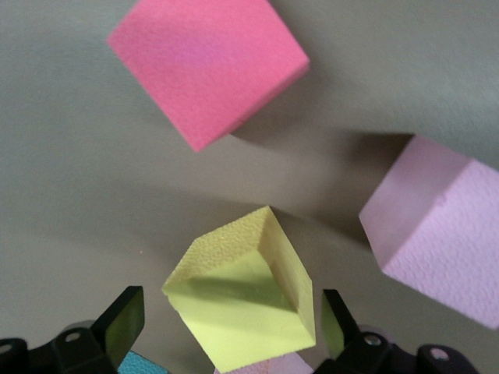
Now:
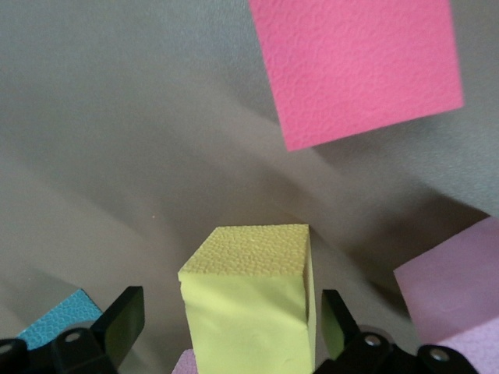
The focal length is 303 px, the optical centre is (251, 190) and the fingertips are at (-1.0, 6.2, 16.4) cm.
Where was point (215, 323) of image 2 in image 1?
[209, 319]
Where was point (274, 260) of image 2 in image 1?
[237, 247]
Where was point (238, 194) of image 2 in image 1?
[200, 203]
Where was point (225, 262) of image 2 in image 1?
[199, 265]
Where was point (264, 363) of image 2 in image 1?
[265, 338]
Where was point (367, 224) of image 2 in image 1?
[317, 183]
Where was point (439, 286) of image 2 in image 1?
[388, 212]
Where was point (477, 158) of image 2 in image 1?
[380, 90]
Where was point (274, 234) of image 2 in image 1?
[239, 225]
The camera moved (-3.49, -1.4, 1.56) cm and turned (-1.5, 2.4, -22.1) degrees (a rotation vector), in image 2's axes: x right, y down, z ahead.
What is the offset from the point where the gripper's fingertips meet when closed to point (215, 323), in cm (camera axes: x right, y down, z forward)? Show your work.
Same point in image 1: (209, 319)
Lens distortion: small
Without the rotation = (209, 319) rotated by (1.5, -2.4, 22.1) degrees = (153, 284)
Shift in x = 153 - 215 = -62 px
Pixels from centre = 153 - 251 = -98 px
Depth = (focal length * move right - pixels from centre * move ahead) / shift = (303 * (-3.49) - (-98) * 1.56) / (-62) = (-1057.47 - (-152.88)) / (-62) = -904.59 / (-62) = 14.6 cm
Right of the camera = (x - centre x) * depth / focal length = (215 - 251) * 14.6 / 303 = -1.7 cm
Down from the camera = (y - centre y) * depth / focal length = (323 - 190) * 14.6 / 303 = 6.4 cm
From the fingertips = (right, down, depth) - fingertips = (-1.7, 6.4, 14.6) - (-1.0, 6.2, 16.4) = (-0.7, 0.2, -1.8) cm
Between the fingers? yes
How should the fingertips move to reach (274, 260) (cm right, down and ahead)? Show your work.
Same point in image 1: (237, 247)
Lens distortion: small
Without the rotation = (237, 247) rotated by (1.5, -2.4, 22.1) degrees = (206, 227)
Shift in x = 206 - 274 = -68 px
Pixels from centre = 206 - 251 = -45 px
Depth = (focal length * move right - pixels from centre * move ahead) / shift = (303 * (-3.49) - (-45) * 1.56) / (-68) = (-1057.47 - (-70.2)) / (-68) = -987.27 / (-68) = 14.5 cm
Right of the camera = (x - centre x) * depth / focal length = (274 - 251) * 14.5 / 303 = 1.1 cm
Down from the camera = (y - centre y) * depth / focal length = (260 - 190) * 14.5 / 303 = 3.3 cm
From the fingertips = (right, down, depth) - fingertips = (1.1, 3.3, 14.5) - (-1.0, 6.2, 16.4) = (2.1, -2.9, -1.9) cm
Between the fingers? no
